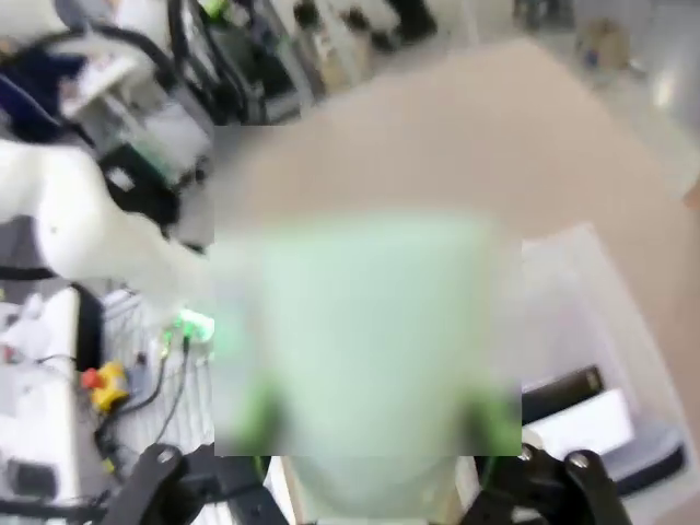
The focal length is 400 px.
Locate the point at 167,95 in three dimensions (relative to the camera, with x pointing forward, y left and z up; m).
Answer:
(1.798, 0.971, 0.934)

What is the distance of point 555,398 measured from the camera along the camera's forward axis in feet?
1.00

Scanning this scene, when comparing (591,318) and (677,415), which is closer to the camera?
(677,415)

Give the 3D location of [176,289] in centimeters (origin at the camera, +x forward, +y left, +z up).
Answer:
(60.6, 28.6, -2.9)

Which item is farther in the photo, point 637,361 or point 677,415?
point 637,361

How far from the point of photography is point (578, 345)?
14.29 inches

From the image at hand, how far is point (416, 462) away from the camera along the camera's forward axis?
0.11m

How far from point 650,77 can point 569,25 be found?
28.13 inches

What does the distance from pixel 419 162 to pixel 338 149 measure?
0.14 m

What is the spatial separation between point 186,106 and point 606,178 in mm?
2035

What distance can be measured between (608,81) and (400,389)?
2034 mm

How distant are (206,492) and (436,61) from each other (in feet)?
2.40

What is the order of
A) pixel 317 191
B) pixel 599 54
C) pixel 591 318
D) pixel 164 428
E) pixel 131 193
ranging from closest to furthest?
pixel 591 318, pixel 317 191, pixel 164 428, pixel 599 54, pixel 131 193

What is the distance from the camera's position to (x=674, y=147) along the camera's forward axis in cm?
118.6

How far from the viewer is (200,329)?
2.191 feet

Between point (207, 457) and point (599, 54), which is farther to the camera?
point (599, 54)

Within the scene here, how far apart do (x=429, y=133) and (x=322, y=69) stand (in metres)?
1.86

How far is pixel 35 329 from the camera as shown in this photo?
0.73 meters

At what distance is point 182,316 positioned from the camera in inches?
24.87

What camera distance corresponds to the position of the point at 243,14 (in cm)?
155.3

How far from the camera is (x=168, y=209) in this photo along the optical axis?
2.07 meters

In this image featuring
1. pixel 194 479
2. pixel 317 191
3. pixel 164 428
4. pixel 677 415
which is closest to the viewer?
pixel 194 479

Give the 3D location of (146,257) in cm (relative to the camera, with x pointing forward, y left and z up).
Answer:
(53.2, 30.4, 2.1)
